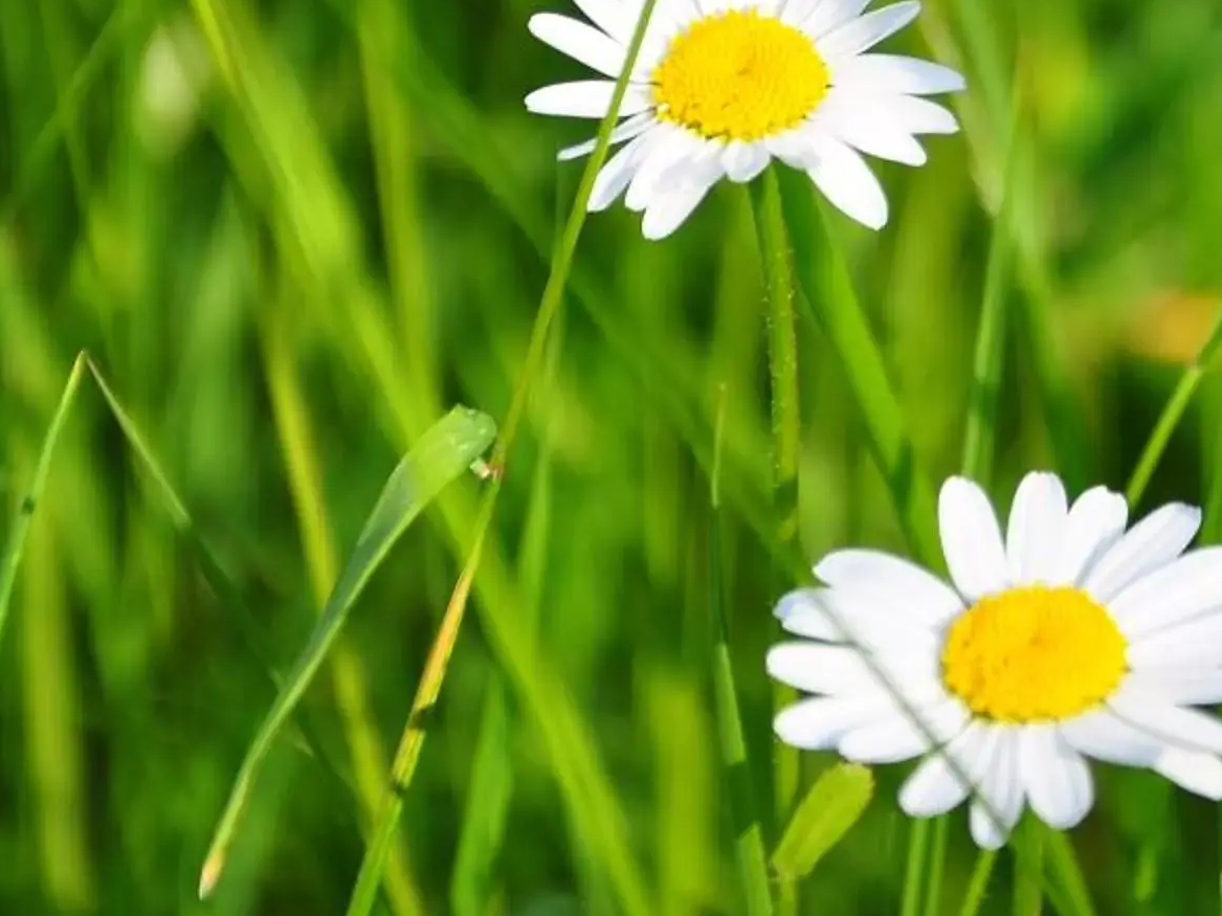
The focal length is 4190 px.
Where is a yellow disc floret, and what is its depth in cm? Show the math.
Position in the image: (1035, 656)
Endpoints: (943, 663), (1126, 647)
Apparent size = sqrt((1126 - 943)**2 + (663 - 647)**2) = 184 px
Real size ~ 1.5 cm
Depth = focal length * real size / apparent size = 4190 * 1.5 / 184 = 34.2 cm
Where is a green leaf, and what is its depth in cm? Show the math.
Position in the image: (347, 594)
Endpoints: (202, 895), (460, 411)
Apparent size = sqrt((460 - 202)**2 + (895 - 411)**2) = 548 px
Real size ~ 4.6 cm
Depth = focal length * real size / apparent size = 4190 * 4.6 / 548 = 35.2 cm
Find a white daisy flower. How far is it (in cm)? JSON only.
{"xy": [1038, 656], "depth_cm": 34.4}
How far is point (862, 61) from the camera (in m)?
0.367
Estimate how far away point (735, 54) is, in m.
0.366
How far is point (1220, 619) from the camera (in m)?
0.348
